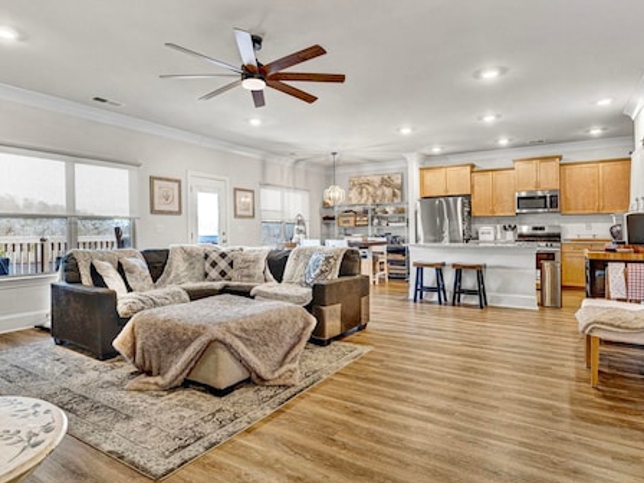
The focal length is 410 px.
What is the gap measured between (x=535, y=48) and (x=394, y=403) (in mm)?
3274

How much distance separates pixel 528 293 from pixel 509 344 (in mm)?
2024

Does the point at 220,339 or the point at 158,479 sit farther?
the point at 220,339

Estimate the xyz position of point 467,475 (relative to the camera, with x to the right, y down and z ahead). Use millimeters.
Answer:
(659, 1057, 1926)

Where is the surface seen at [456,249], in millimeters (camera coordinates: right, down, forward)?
(1974, 106, 6099)

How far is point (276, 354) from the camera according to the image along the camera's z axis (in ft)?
10.1

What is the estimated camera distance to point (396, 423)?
94.5 inches

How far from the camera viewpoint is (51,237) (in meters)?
4.85

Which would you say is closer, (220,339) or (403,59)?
(220,339)

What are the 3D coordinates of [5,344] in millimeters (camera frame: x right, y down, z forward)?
(-3134, 1009, 3990)

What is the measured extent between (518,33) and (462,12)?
2.24 ft

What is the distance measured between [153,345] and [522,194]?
721cm

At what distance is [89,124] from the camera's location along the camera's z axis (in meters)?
5.13

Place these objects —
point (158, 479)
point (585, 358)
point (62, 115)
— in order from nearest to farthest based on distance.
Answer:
point (158, 479) < point (585, 358) < point (62, 115)

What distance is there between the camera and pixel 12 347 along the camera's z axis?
388 centimetres

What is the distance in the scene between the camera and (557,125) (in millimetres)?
6430

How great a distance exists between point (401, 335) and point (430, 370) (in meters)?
1.03

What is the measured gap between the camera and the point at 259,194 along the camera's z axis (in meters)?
8.14

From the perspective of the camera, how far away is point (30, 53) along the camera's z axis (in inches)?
139

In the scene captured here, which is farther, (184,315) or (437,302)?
(437,302)

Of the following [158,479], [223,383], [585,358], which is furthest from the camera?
[585,358]

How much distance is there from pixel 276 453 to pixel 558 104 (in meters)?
5.44

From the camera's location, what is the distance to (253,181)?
7980 millimetres
